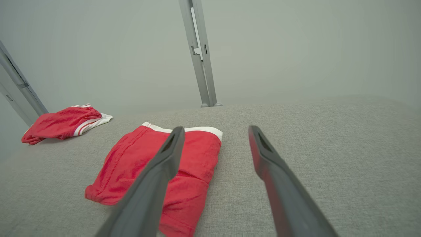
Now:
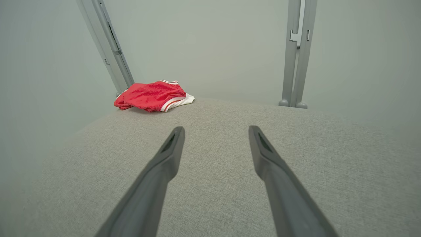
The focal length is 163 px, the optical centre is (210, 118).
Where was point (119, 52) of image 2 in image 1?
[25, 85]
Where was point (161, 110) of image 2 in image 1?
[75, 134]
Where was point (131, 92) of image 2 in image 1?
[39, 123]
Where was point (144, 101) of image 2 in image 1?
[55, 130]
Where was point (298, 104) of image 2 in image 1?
[215, 104]
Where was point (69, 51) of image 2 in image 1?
out of view
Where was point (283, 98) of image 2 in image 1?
[202, 102]
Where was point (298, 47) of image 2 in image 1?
[201, 60]
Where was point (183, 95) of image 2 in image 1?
[98, 116]
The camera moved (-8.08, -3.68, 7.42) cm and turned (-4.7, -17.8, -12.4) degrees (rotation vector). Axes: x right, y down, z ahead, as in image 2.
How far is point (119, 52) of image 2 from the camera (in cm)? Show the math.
In image 1: (25, 85)
Lens distortion: too large to triangulate
Estimated depth ≈ 101.7 cm
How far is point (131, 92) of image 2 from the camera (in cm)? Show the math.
In image 1: (39, 123)
Lens distortion: too large to triangulate
Estimated depth ≈ 50.1 cm
